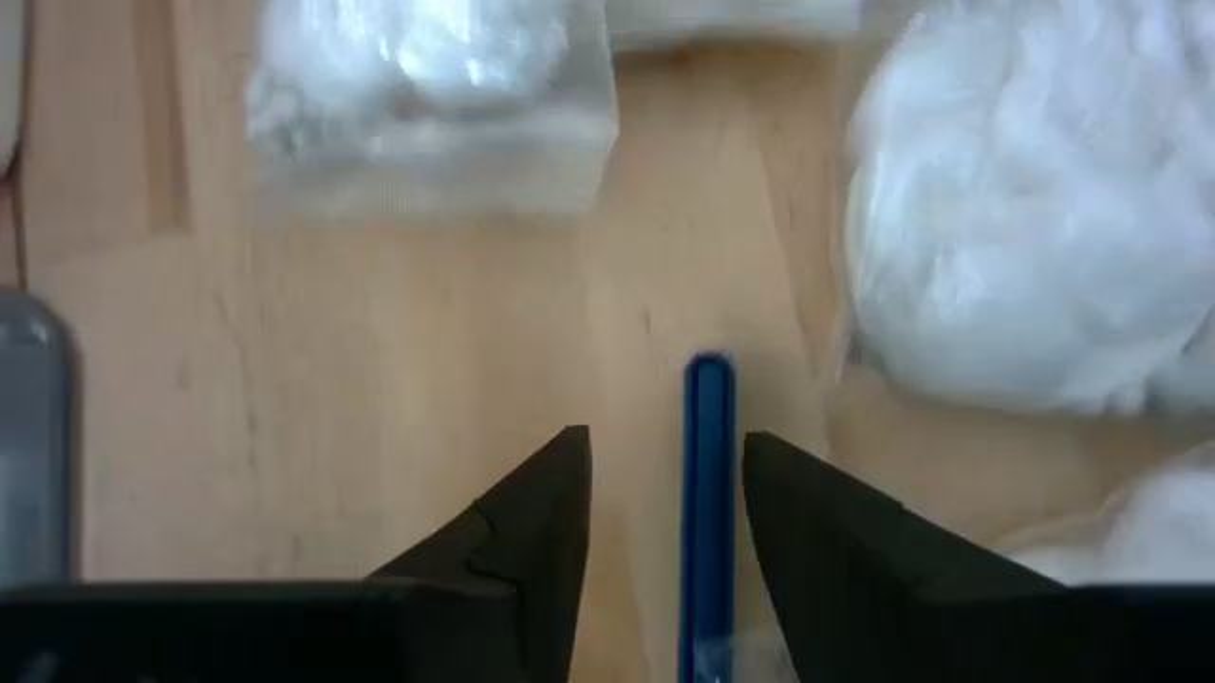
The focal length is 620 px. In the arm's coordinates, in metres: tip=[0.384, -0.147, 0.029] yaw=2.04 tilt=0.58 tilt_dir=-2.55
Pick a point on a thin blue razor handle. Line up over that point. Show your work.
Thin blue razor handle: at (707, 473)
Where the gripper would land: (668, 458)
Gap right in the image ≈ 0.008 m
Gap up in the image ≈ -0.003 m
Image right, in the arm's axes = (cos(yaw), sin(yaw)) = (cos(2.04), sin(2.04)) = (-0.452, 0.892)
Image up, in the arm's axes = (-sin(yaw), cos(yaw)) = (-0.892, -0.452)
Move = gap right × image right + gap up × image up = 0.008 × (-0.452, 0.892) + (-0.003) × (-0.892, -0.452) = (-0.001, 0.008) m
New position = tip + move = (0.384, -0.147) + (-0.001, 0.008) = (0.383, -0.139) m
Distance to move = √((-0.001)² + 0.008²) = 0.008 m
Already lined up (within 0.02 m)? 0.008 < 0.02, so yes
